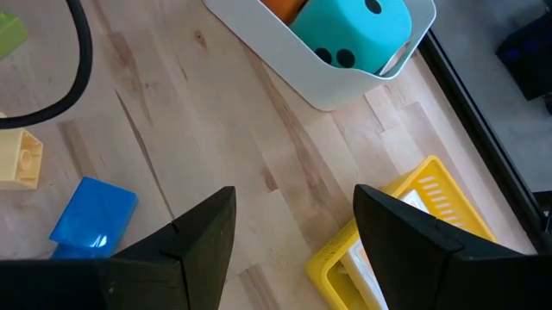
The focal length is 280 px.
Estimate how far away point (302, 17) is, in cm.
23.3
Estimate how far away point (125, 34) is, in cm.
23.2
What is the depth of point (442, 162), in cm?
32.8
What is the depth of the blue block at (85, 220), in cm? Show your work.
True size ≈ 3.4 cm
Endpoints: (65, 211), (121, 237)
Apparent size = √((121 − 65)² + (237 − 211)²) = 62 px
Distance = focal length × true size ÷ apparent size = 280 × 3.4 ÷ 62 = 15.4 cm
